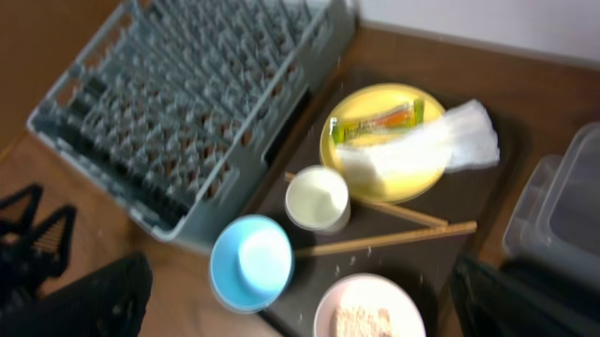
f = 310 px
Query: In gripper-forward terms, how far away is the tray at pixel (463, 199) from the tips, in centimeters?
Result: 26.9 cm
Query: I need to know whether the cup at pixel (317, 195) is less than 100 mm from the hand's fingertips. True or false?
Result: false
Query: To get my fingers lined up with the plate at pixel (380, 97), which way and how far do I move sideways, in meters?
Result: right: 0.124 m
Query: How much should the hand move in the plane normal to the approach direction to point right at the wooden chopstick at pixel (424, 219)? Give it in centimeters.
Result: right: 16.5 cm, down: 15.6 cm
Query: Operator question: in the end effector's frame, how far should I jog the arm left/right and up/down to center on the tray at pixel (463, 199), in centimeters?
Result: right: 21.3 cm, down: 13.0 cm
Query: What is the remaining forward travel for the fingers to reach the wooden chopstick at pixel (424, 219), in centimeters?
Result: 26.3 cm
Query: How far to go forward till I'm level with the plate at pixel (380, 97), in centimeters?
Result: 39.7 cm
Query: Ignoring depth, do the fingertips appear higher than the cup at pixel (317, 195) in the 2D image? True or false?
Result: false
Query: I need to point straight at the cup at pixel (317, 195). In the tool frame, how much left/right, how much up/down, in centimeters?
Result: right: 2.4 cm, down: 12.9 cm
